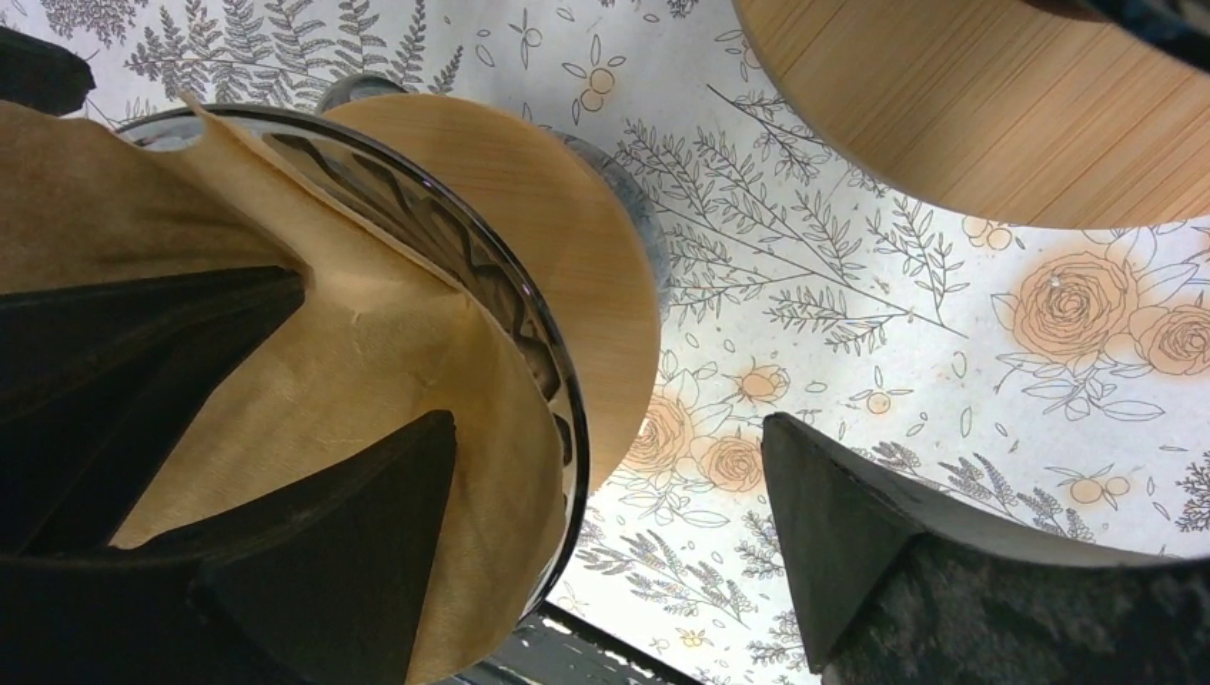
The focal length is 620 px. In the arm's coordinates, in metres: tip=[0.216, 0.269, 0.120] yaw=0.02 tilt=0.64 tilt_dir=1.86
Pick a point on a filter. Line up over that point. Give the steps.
Filter: at (356, 371)
Where the gripper would land: (607, 425)
Gap right in the picture ≈ -0.056 m
Gap up in the picture ≈ 0.015 m
Picture right, in the arm's axes = (cos(yaw), sin(yaw)) = (cos(0.02), sin(0.02)) = (1.000, 0.020)
Picture up, in the arm's axes = (-sin(yaw), cos(yaw)) = (-0.020, 1.000)
Move = gap right × picture right + gap up × picture up = -0.056 × (1.000, 0.020) + 0.015 × (-0.020, 1.000) = (-0.056, 0.014) m
Goal = tip + move = (0.216, 0.269) + (-0.056, 0.014) = (0.160, 0.283) m
Length of the move = √((-0.056)² + 0.014²) = 0.058 m
Lined up before the move (within 0.02 m)? 0.058 ≥ 0.02, so no
